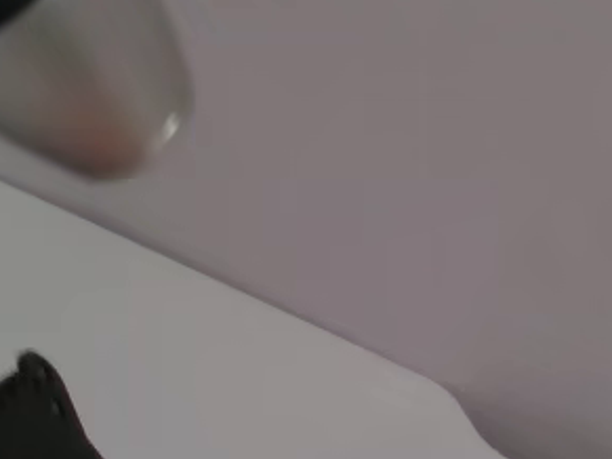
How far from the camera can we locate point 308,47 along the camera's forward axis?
21.63 inches

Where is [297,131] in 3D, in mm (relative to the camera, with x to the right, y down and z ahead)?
(-4, -45, 580)

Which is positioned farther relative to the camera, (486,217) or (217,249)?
(217,249)

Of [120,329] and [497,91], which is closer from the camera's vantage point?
[497,91]

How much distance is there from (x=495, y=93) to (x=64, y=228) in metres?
0.31

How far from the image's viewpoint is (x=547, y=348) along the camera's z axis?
544 millimetres

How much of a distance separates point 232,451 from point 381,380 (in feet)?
0.27

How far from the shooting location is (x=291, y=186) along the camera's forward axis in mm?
600

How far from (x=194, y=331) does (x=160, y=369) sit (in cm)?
3.4

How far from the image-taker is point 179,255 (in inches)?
26.96

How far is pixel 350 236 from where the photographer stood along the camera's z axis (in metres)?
0.59

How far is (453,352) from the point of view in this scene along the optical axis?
585mm

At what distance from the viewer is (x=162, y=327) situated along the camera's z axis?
0.64 m

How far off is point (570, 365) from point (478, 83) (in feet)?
0.43

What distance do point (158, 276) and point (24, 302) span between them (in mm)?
69

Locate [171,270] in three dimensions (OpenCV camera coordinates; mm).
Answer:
(-71, 21, 682)

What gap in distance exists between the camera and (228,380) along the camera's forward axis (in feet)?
1.99

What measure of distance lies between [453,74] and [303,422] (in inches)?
7.02

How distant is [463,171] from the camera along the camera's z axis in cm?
52.5

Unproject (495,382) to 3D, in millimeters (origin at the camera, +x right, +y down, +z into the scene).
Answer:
(85, 69, 576)
